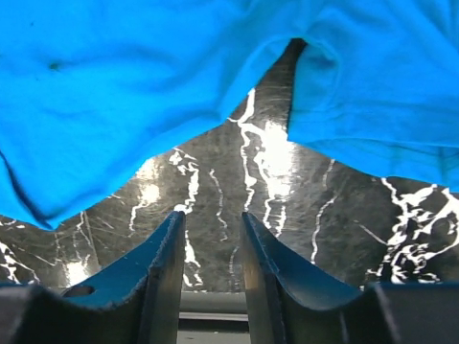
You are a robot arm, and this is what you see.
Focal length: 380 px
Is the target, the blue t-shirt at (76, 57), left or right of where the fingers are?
left
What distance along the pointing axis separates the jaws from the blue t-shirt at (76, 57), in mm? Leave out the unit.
123
